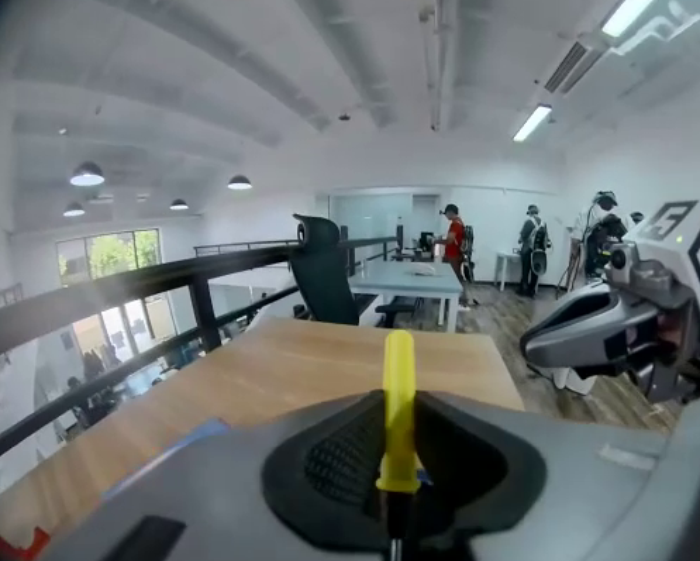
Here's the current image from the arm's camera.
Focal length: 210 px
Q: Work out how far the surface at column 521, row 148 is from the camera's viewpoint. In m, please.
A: 3.229 m from the camera.
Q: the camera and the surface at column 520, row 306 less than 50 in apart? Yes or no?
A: no
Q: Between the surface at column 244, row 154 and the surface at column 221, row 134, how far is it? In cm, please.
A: It comes to 116.3 cm.
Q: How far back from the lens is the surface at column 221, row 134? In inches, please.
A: 170.0 in from the camera.
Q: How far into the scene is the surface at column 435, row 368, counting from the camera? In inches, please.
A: That's 17.9 in.
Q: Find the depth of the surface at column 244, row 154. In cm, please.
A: I'd estimate 547.2 cm.
